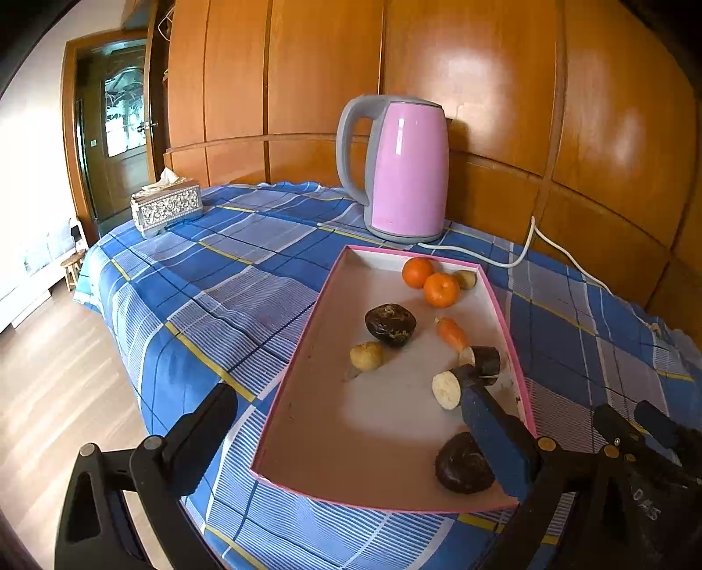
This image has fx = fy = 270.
Width across the small tan fruit at pixel (367,355), please.
Approx. 2.6 cm.
What depth does the camera see the carrot at?
Approx. 24.8 cm.
